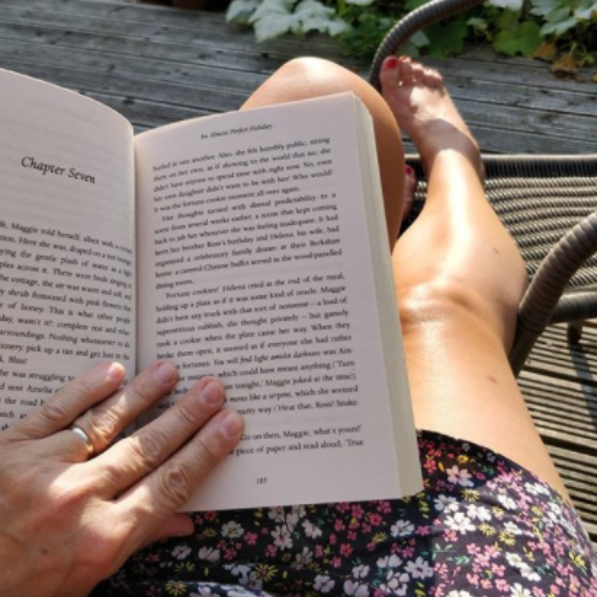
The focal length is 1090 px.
Query: How far off is the book page @ 279,298 from whoever took this picture (millimetres)?
Result: 531 mm.
Query: The spot at 270,543 and the book page @ 279,298: distance (millimetres)?
Result: 118 mm
Query: Guess how far the spot at 477,404 is from the lens. Use millimetres.
Result: 600 mm.
Query: What's the distance from my viewpoint to the spot at 112,498 (millimetres)?
Result: I'd say 498 mm.
Query: Quick one: depth of the spot at 44,528 (millimetres)?
Result: Close to 484 mm.
Query: Find the distance between the spot at 270,543 and the camera. Use millimetres.
Result: Maybe 521 mm.
Query: Not the pixel distance, the real one: how far is the spot at 44,528 from the spot at 112,498 (millimetres)?
Result: Around 34 mm, point to point.
